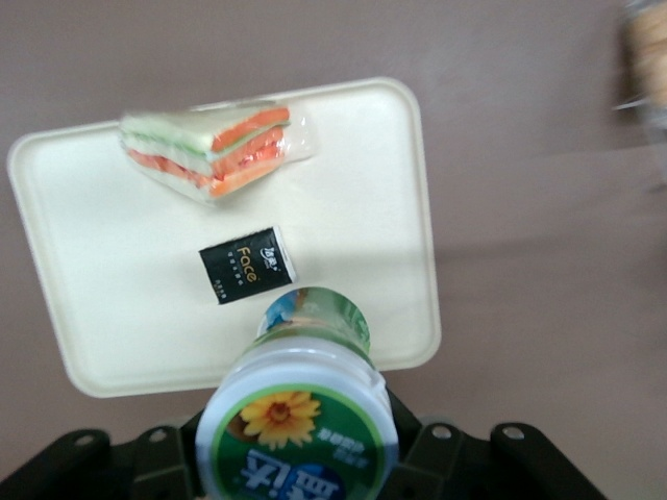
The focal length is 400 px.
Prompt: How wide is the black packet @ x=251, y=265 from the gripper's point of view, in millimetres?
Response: Roughly 74 mm.

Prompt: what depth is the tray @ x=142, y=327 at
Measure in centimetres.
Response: About 40.6 cm.

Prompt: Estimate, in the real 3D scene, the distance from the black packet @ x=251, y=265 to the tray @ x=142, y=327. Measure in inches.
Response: I get 5.8 in.

